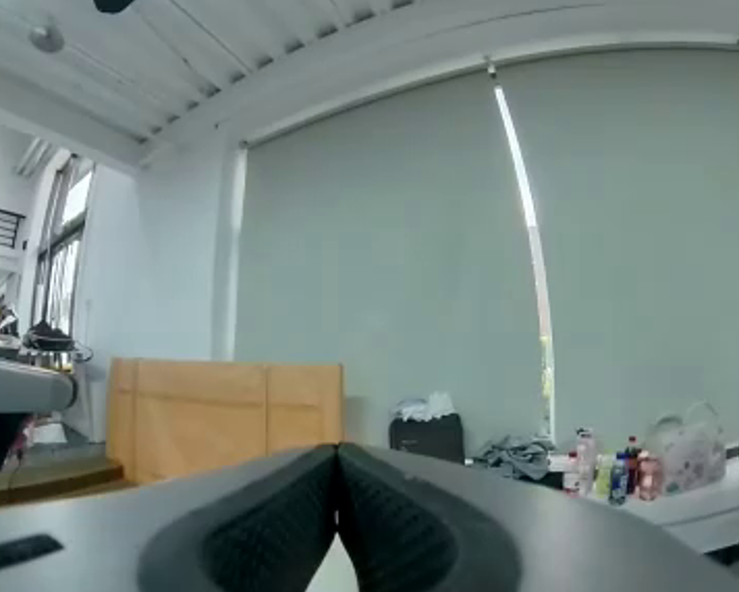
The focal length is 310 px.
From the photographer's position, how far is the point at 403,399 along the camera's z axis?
4.936 feet

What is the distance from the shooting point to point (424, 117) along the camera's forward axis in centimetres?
162.7

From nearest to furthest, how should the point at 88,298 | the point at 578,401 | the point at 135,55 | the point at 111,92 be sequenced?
the point at 578,401 → the point at 135,55 → the point at 111,92 → the point at 88,298

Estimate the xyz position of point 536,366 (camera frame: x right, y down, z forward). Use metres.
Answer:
(0.759, 0.316, 1.338)

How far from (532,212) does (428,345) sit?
2.637 ft

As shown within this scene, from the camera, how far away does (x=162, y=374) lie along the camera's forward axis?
1.755 metres

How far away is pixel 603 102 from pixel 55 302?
21.811ft

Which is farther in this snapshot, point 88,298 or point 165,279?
point 88,298

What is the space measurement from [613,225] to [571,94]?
2.383 feet

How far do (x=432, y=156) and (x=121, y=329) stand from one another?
8.580ft

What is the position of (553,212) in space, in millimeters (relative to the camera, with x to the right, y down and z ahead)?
(867, -385, 1363)

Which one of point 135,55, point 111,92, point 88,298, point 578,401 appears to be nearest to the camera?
point 578,401

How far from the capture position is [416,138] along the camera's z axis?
5.350ft

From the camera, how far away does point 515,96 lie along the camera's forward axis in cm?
145.5

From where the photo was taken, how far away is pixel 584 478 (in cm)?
103.3

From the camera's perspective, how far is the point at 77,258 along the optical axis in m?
3.273

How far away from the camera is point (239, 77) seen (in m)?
1.813

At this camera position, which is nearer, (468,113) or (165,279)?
(468,113)

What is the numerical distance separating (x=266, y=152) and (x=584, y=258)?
79.10 inches

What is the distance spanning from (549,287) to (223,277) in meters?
1.805

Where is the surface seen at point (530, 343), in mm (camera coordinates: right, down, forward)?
(733, 215, 1359)

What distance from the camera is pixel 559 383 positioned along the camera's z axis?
1293 mm

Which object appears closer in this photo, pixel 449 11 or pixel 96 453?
pixel 449 11
